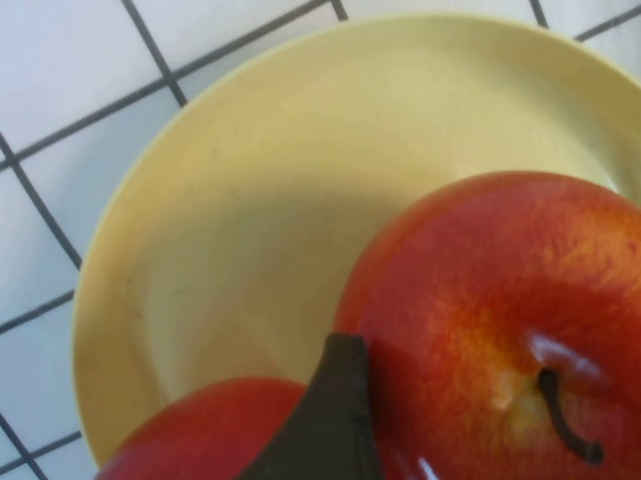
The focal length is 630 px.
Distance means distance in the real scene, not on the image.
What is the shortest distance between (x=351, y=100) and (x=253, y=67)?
30 mm

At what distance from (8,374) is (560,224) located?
0.182 meters

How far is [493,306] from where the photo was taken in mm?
101

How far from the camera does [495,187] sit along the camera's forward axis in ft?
0.363

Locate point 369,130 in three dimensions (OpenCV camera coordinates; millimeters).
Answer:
(15, -33, 188)

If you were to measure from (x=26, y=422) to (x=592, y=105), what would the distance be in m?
0.204

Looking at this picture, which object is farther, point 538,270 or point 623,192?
point 623,192

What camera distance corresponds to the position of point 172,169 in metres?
0.187

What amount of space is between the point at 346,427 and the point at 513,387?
0.115 ft

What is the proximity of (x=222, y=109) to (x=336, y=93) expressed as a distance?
33 millimetres

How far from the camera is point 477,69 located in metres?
0.183

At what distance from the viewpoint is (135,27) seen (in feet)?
0.608

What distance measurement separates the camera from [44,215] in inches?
7.75

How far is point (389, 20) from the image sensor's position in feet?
0.566

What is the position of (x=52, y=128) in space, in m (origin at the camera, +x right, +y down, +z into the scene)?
(-0.080, -0.033, 0.191)

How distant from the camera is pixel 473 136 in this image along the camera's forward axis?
0.618 feet

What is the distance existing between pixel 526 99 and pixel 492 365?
0.110 meters

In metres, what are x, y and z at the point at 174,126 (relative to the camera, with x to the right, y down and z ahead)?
(-0.041, -0.032, 0.178)

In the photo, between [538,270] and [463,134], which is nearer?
[538,270]

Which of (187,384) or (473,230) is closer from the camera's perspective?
(473,230)

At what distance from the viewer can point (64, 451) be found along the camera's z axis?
21.6 cm
